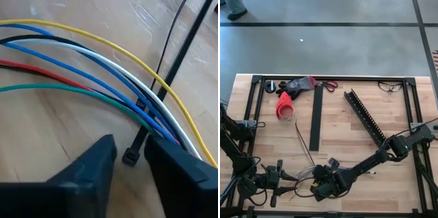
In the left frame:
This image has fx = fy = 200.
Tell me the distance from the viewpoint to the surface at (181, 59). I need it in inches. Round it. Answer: 5in
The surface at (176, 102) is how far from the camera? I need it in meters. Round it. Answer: 0.11m
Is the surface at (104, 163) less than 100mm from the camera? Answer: yes
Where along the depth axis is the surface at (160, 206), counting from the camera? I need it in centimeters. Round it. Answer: 9cm
